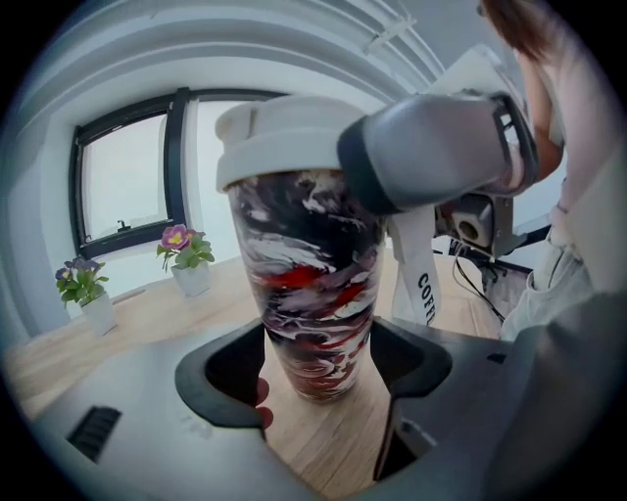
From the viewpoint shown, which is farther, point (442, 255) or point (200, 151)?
point (200, 151)

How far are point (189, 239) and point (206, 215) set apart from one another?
72.8 centimetres

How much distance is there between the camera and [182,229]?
24.0 cm

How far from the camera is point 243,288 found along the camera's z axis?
29.5 cm

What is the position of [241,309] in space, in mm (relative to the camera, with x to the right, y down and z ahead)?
(-125, 103, 225)

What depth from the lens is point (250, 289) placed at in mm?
291

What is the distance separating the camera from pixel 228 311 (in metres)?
0.22

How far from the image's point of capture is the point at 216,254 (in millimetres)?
871

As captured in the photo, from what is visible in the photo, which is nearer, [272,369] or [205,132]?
[272,369]

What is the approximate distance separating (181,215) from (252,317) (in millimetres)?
844

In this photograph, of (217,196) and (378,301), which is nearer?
(378,301)

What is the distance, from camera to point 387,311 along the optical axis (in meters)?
0.20

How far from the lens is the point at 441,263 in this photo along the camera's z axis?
34.3 centimetres

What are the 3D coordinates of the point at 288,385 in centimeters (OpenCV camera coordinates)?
(-2.6, 13.1, 11.1)

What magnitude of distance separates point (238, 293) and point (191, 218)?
0.81 metres

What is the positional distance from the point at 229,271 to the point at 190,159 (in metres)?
0.85

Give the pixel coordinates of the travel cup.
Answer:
(314, 295)

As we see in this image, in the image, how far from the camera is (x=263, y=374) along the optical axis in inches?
4.72
